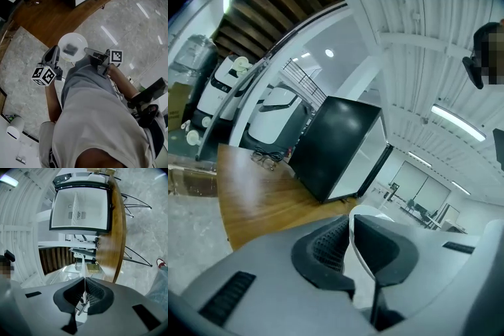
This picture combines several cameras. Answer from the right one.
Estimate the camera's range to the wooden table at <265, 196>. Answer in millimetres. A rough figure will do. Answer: 353 mm.
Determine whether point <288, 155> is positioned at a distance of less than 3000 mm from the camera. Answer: Yes.
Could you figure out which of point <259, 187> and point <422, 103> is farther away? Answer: Point <422, 103>.
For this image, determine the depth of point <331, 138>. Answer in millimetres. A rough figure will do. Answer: 514 mm.
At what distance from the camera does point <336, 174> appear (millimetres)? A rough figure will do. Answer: 476 mm.
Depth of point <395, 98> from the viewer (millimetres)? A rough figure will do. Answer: 2409 mm.
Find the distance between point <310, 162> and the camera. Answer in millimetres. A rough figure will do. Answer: 565 mm.
